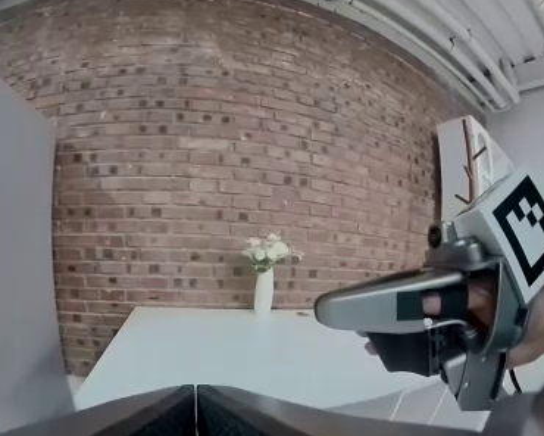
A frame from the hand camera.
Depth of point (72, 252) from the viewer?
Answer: 67.3 centimeters
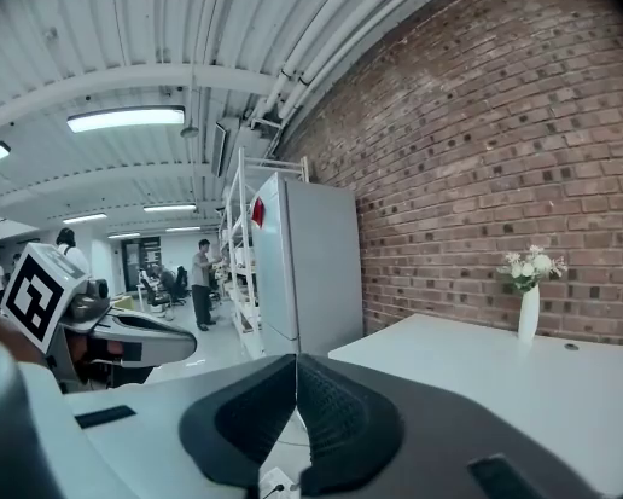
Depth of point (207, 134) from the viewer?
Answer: 225.0 centimeters
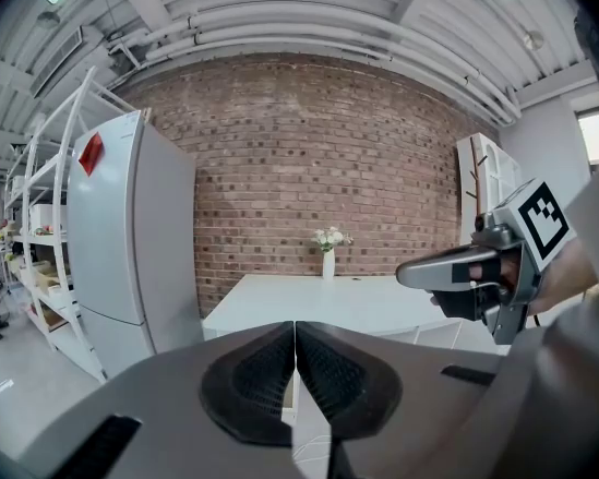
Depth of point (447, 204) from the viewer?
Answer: 117.8 centimeters
